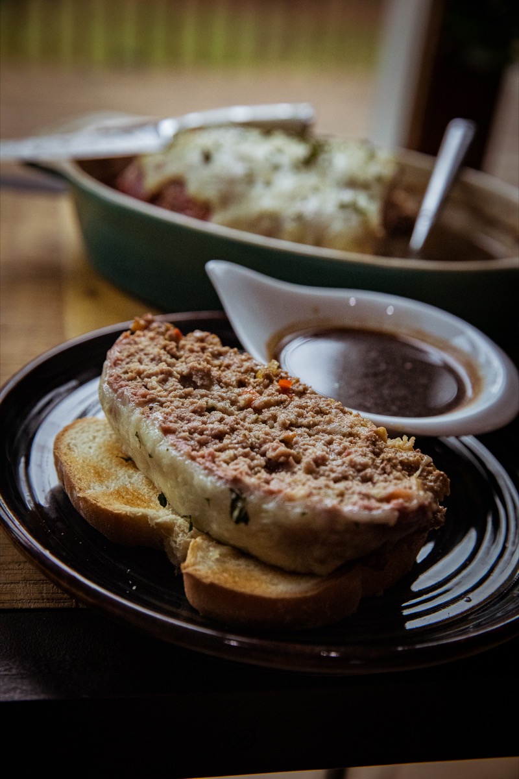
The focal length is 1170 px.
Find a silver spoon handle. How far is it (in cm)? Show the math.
Pixel: (442, 176)
Endpoints: (412, 253), (465, 119)
Size in the image = √((465 - 412)² + (253 - 119)²) = 144 px
True size ≈ 9.2 cm
Distance from the camera = focal length × true size / size in the image = 1170 × 9.2 / 144 = 74.8 cm
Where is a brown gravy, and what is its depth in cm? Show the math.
Pixel: (375, 370)
Endpoints: (274, 350), (469, 392)
Size in the image = √((469 - 274)² + (392 - 350)²) = 199 px
True size ≈ 9.1 cm
Distance from the camera = focal length × true size / size in the image = 1170 × 9.1 / 199 = 53.5 cm
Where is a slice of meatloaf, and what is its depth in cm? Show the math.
Pixel: (263, 451)
Endpoints: (104, 369), (429, 528)
Size in the image = √((429 - 104)² + (528 - 369)²) = 362 px
True size ≈ 13.1 cm
Distance from the camera = focal length × true size / size in the image = 1170 × 13.1 / 362 = 42.3 cm
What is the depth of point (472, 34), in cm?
98.9
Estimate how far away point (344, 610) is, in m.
0.398
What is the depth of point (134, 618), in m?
0.379
